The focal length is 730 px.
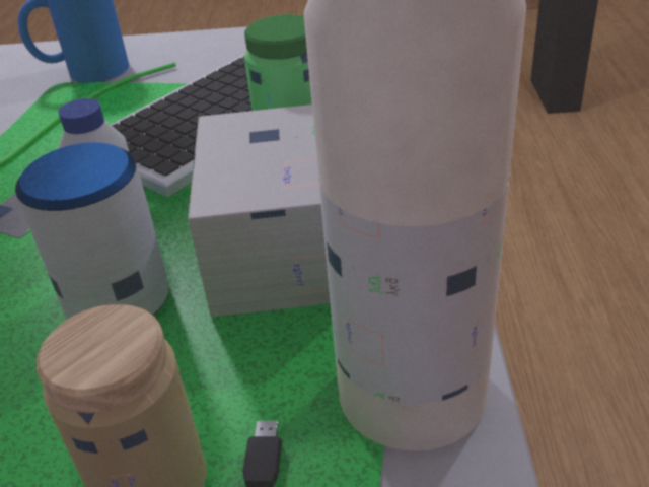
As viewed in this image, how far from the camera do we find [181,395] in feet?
1.14

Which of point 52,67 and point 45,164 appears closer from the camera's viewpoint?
point 45,164

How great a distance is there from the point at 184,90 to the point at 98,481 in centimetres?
47.8

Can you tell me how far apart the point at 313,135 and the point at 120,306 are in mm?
217

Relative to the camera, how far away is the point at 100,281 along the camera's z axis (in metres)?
0.46

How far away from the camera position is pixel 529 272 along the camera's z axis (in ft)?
5.25

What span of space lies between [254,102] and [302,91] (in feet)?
0.15

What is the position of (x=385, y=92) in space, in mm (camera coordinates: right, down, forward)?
(23, -56, 269)

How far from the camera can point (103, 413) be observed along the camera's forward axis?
12.44 inches

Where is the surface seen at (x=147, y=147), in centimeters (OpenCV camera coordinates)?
(-15.9, -8.6, 65.2)

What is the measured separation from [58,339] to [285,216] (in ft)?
0.54

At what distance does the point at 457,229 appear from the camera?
0.31 meters

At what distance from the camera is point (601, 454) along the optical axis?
1228 millimetres

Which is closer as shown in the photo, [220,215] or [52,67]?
[220,215]

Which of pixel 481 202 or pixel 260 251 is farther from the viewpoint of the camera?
pixel 260 251

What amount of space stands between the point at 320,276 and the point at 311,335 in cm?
3.9

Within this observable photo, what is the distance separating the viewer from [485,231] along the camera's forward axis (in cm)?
31.9

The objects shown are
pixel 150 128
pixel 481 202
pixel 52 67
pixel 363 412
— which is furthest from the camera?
pixel 52 67

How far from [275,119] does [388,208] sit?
254 millimetres

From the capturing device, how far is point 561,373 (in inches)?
53.94

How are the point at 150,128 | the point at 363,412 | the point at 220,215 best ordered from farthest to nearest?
the point at 150,128 → the point at 220,215 → the point at 363,412

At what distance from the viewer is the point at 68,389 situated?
30.7 centimetres

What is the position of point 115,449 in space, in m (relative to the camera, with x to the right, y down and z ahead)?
(-0.094, 0.093, 0.326)
